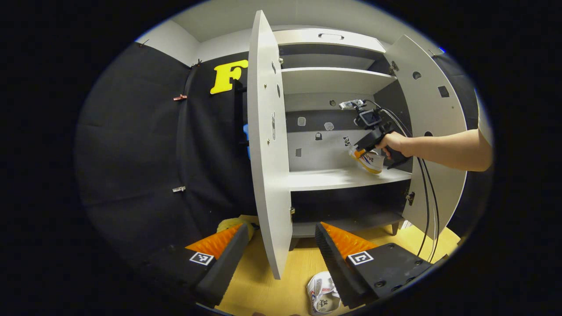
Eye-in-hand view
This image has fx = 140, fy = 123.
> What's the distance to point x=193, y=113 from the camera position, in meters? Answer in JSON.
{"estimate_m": 0.791}
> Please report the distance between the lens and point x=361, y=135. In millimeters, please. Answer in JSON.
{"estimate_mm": 619}
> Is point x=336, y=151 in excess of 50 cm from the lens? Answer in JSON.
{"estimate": true}
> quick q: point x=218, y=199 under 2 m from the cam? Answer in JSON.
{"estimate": true}
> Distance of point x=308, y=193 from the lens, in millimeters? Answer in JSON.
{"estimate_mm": 664}
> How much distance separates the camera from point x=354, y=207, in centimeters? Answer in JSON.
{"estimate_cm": 53.1}
